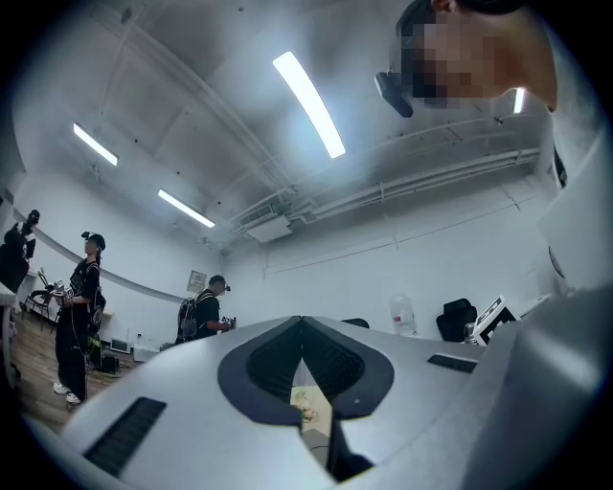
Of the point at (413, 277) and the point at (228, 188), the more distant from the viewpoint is the point at (228, 188).
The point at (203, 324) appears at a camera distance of 1.30 m.
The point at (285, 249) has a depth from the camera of 3.17 m.
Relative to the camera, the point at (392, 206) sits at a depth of 2.31 m.
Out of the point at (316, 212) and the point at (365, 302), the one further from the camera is the point at (316, 212).
